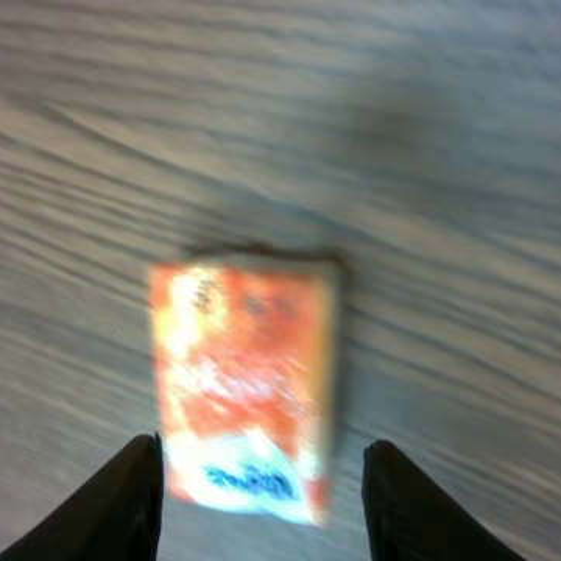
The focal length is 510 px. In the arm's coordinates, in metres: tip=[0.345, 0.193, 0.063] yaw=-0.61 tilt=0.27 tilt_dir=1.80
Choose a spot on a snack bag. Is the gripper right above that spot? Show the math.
Snack bag: pixel (243, 309)
Going straight down, the gripper lands at: (301, 368)
Gap right in the picture ~ -0.016 m
Gap up in the picture ~ 0.016 m
Picture right, in the arm's axes = (cos(yaw), sin(yaw)) = (cos(-0.61), sin(-0.61)) = (0.820, -0.573)
Picture up, in the arm's axes = (-sin(yaw), cos(yaw)) = (0.573, 0.820)
Move = gap right * picture right + gap up * picture up = -0.016 * (0.820, -0.573) + 0.016 * (0.573, 0.820) = (-0.004, 0.022) m
Target = tip + move = (0.345, 0.193) + (-0.004, 0.022) = (0.341, 0.215) m
Length of the move = sqrt((-0.004)**2 + 0.022**2) = 0.022 m
Lined up (within 0.02 m)? 0.022 >= 0.02, so no
